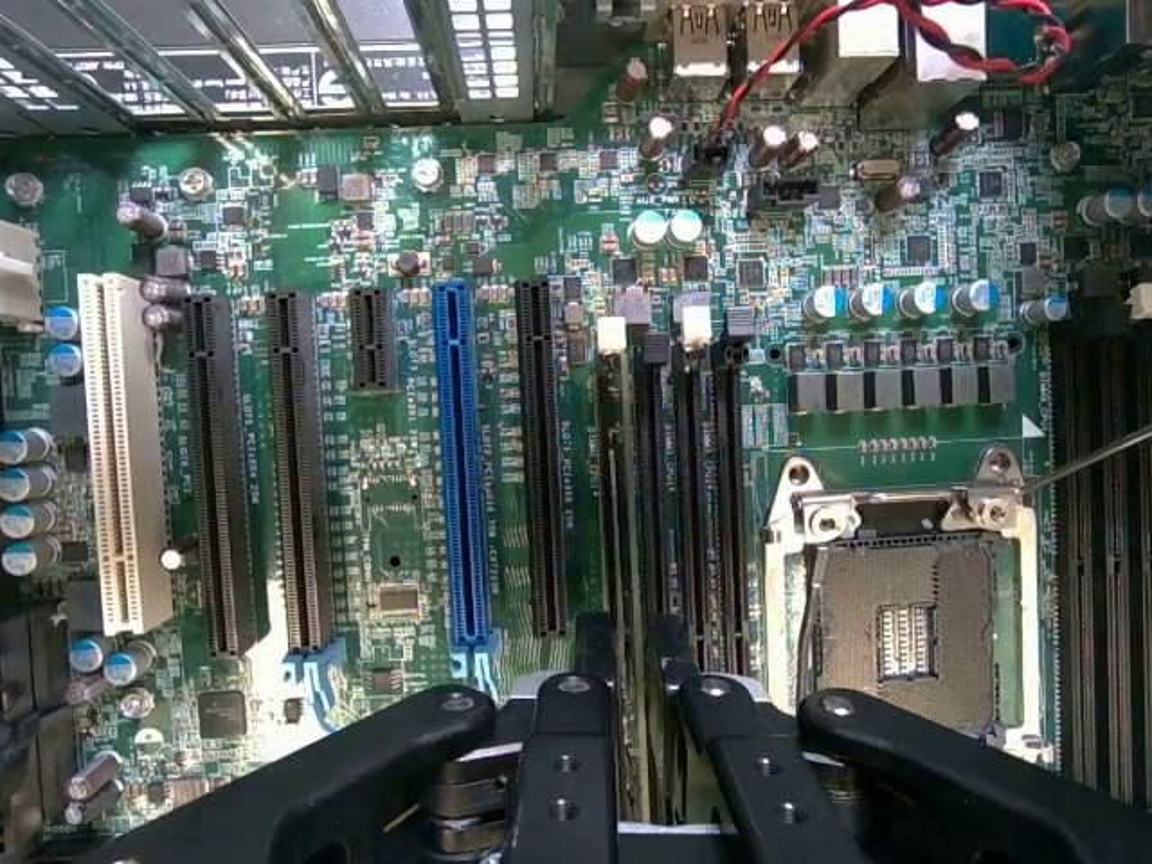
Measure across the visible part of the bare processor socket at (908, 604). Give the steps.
Real size ≈ 7.7 cm
Edges: (766, 610), (1035, 600)
Size in pixels = √((1035 - 766)² + (610 - 600)²) = 269 px
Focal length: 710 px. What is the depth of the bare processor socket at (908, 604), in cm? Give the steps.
Depth = focal length · real size / size in pixels = 710 · 7.7 / 269 = 20.3 cm
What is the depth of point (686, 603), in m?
0.187
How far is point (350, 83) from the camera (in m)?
0.164
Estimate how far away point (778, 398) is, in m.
0.189
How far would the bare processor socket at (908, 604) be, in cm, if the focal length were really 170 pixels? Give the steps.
Depth = focal length · real size / size in pixels = 170 · 7.7 / 269 = 4.9 cm
